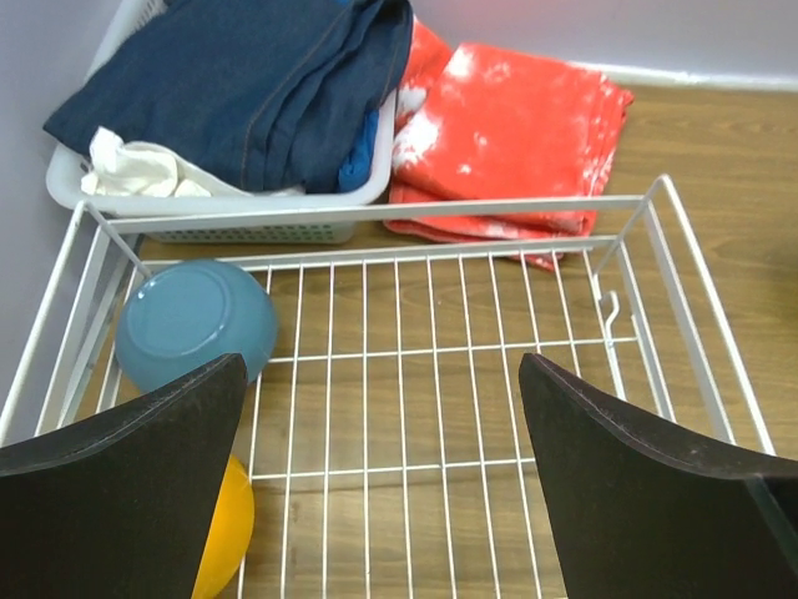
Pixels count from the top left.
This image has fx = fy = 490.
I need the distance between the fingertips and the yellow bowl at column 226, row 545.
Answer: 8.1in.
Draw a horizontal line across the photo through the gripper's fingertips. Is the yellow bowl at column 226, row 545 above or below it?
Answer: Below.
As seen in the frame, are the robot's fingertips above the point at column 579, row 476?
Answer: Yes.
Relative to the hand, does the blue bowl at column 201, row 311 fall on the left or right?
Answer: Left.
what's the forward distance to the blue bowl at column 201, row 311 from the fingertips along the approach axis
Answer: 5.1in.
